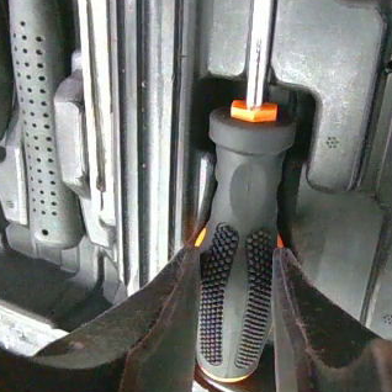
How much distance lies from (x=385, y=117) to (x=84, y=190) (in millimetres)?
110

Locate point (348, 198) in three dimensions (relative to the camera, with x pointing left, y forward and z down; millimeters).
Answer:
(-44, 136, 1)

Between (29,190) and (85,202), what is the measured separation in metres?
0.03

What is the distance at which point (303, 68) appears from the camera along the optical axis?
0.12 meters

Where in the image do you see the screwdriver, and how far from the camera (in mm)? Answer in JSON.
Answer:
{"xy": [236, 189], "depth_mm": 134}

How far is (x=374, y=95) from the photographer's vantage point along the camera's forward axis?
0.12 meters

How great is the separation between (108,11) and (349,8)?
0.07m

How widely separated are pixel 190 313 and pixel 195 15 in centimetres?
7.8

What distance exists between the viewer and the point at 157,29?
0.441ft

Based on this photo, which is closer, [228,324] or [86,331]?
[86,331]

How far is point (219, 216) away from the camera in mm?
142

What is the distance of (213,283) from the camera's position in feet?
0.48

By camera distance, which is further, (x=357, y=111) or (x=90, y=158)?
(x=90, y=158)

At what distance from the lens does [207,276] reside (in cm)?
14.8

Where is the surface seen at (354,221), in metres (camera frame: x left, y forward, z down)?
(-0.047, 0.138, 0.008)

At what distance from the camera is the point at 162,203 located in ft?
0.52

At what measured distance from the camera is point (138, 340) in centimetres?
8.0

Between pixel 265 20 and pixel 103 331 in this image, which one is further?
pixel 265 20
